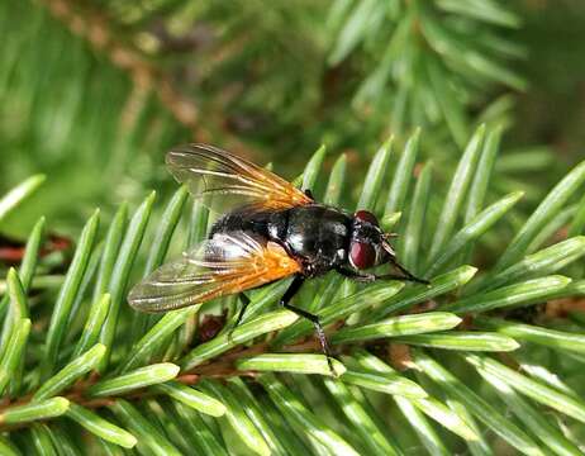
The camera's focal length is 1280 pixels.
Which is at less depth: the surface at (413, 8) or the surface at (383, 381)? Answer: The surface at (383, 381).
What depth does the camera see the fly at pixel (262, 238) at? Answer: About 6.5 centimeters.
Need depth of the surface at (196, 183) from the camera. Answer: About 7.2 centimeters.
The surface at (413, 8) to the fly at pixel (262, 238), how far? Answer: About 2.0 centimeters.
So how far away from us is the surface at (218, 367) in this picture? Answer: About 5.8 centimeters.
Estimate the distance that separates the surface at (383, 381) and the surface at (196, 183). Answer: About 2.1 centimeters.
